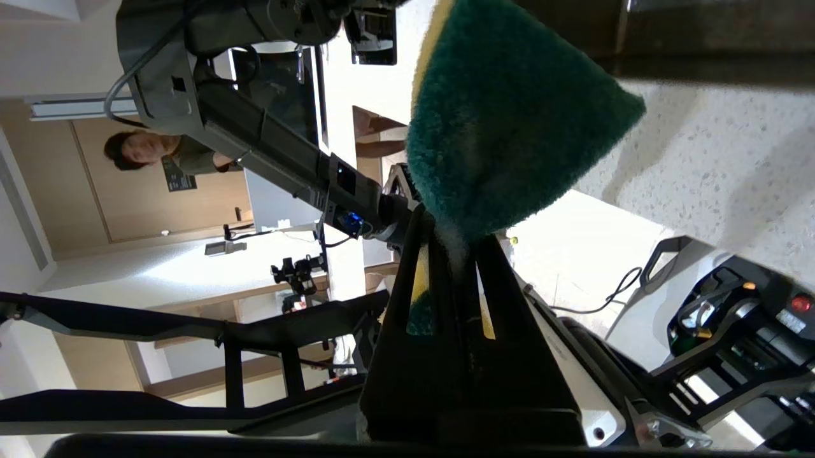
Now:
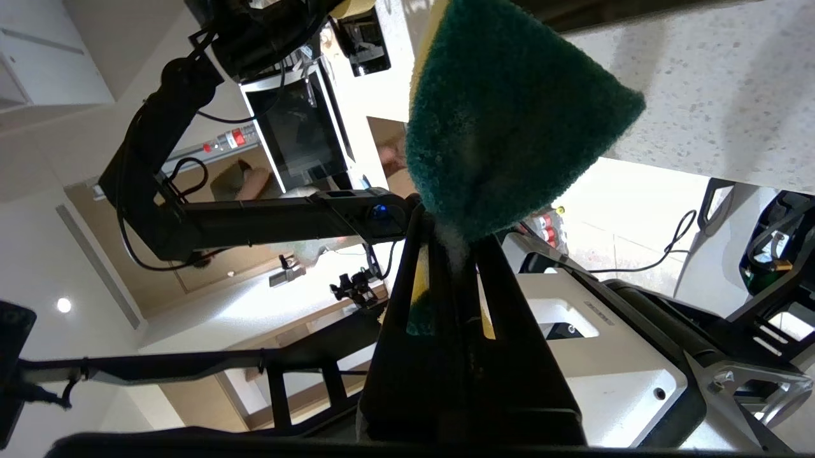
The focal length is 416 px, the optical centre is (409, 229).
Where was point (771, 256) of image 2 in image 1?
[695, 323]
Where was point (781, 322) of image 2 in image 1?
[694, 384]
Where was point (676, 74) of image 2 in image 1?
[698, 142]
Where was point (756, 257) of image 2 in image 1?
[683, 321]
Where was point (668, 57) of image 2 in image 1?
[694, 124]
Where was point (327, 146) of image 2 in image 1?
[304, 124]
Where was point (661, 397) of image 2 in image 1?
[599, 437]
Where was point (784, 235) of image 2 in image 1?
[711, 306]
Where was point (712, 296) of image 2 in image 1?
[637, 349]
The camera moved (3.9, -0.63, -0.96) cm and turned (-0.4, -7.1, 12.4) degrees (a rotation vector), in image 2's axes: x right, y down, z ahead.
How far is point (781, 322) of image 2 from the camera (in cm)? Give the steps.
In image 1: (694, 384)
Lens distortion: small
Without the rotation = (694, 384) rotated by (0.4, 7.1, -12.4) degrees = (807, 320)
Shift in x = 807 - 781 = 26 px
Pixels from centre = 807 - 409 = 398 px
Depth = (focal length * move right - pixels from centre * move ahead) / shift = (416 * 3.9 - 398 * (-0.96)) / 26 = (1622.4 - (-382.08)) / 26 = 2004.48 / 26 = 77.1 cm
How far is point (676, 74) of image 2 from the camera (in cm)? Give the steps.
In image 1: (698, 142)
Lens distortion: small
Without the rotation = (698, 142) rotated by (0.4, 7.1, -12.4) degrees = (753, 58)
Shift in x = 753 - 676 = 77 px
Pixels from centre = 753 - 409 = 344 px
Depth = (focal length * move right - pixels from centre * move ahead) / shift = (416 * 3.9 - 344 * (-0.96)) / 77 = (1622.4 - (-330.24)) / 77 = 1952.64 / 77 = 25.4 cm
